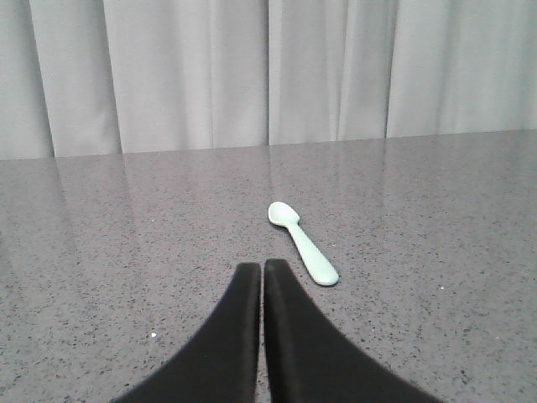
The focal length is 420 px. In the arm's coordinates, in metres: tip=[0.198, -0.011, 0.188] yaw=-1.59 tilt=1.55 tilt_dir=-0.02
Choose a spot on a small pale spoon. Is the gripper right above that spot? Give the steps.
Small pale spoon: pixel (282, 216)
Where the gripper would land: below the picture
Error right in the picture: about 0.033 m
Error up in the picture: about 0.312 m
Picture right, in the arm's axes = (cos(yaw), sin(yaw)) = (cos(-1.59), sin(-1.59)) = (-0.019, -1.000)
Picture up, in the arm's axes = (-sin(yaw), cos(yaw)) = (1.000, -0.019)
Move = error right * picture right + error up * picture up = 0.033 * (-0.019, -1.000) + 0.312 * (1.000, -0.019) = (0.311, -0.039) m
New position = tip + move = (0.198, -0.011) + (0.311, -0.039) = (0.509, -0.050) m
Distance to move = sqrt(0.311^2 + (-0.039)^2) = 0.313 m
Lined up (within 0.02 m)? 0.313 >= 0.02, so no
